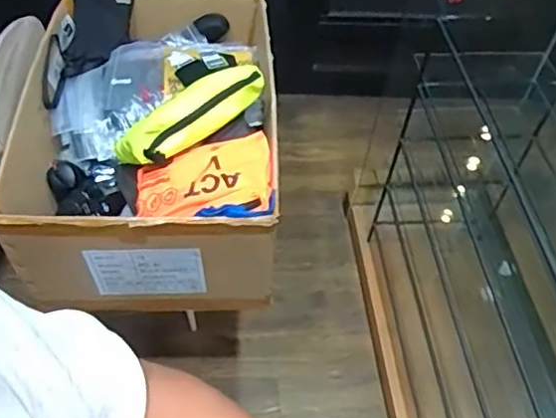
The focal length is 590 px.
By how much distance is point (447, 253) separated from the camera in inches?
71.62

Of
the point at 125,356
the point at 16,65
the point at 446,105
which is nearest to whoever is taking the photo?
the point at 125,356

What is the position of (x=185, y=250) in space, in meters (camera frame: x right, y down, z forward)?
(-0.169, 0.075, 1.072)

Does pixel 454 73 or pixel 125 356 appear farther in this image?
pixel 454 73

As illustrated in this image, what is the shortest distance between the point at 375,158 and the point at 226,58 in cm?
67.3

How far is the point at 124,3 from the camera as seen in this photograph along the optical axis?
1.36m

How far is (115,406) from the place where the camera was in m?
0.40

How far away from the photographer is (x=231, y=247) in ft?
3.50

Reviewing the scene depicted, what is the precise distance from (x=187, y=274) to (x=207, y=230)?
15.6 cm

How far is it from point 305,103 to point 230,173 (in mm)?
1254

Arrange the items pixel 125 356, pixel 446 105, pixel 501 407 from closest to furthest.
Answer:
1. pixel 125 356
2. pixel 446 105
3. pixel 501 407

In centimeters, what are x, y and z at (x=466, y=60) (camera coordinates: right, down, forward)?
(44.8, -35.4, 141.0)

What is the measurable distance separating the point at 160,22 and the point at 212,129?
0.45 m

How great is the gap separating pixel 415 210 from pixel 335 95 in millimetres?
618

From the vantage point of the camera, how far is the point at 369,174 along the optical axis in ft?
6.01

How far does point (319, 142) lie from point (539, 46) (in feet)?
3.04

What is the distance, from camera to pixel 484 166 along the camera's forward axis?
168.4cm

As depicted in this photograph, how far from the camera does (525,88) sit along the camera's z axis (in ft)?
4.96

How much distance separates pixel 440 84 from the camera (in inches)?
52.71

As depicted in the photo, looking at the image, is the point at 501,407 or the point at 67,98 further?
the point at 501,407

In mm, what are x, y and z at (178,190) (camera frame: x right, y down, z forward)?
(-178, -33, 1044)

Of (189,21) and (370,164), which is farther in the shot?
(370,164)

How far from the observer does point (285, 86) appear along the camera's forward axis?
222.7cm
